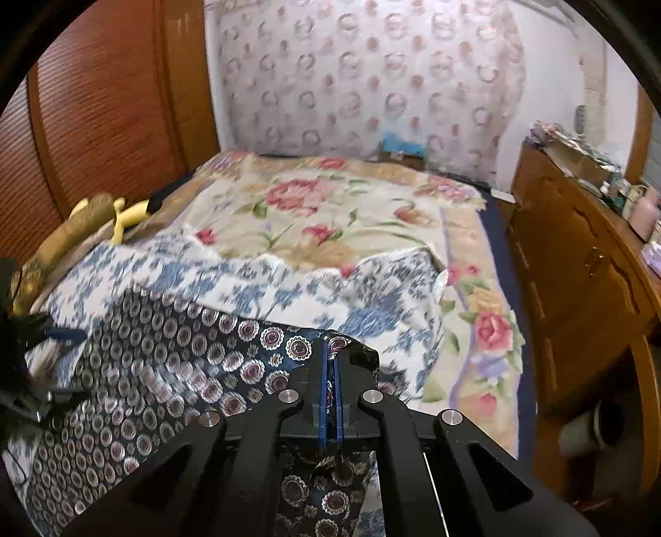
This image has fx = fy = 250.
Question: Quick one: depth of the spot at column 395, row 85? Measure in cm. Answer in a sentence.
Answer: The depth is 131.8 centimetres.

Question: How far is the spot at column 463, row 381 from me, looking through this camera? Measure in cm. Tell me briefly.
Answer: 47.0 centimetres, roughly.

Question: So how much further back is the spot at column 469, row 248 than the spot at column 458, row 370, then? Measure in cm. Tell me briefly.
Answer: Roughly 31.1 centimetres farther from the camera.

